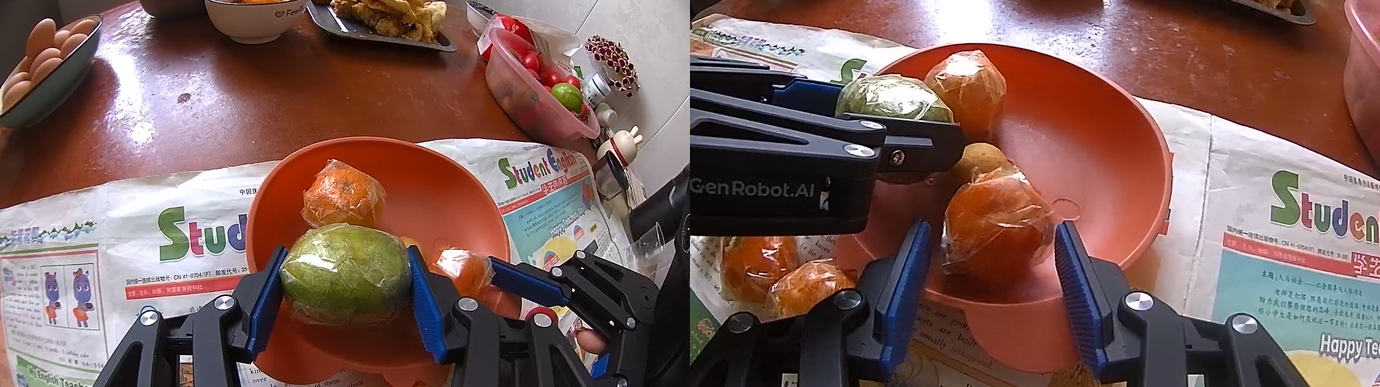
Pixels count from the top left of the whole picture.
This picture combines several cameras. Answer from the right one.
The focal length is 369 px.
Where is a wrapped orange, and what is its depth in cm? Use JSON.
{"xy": [996, 224], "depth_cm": 11.3}
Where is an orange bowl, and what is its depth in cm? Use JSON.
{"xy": [1086, 141], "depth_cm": 17.2}
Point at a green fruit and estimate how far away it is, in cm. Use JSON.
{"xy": [891, 102], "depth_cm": 13.5}
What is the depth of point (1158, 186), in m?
0.132
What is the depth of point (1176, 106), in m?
0.188
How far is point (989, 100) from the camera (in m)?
0.163
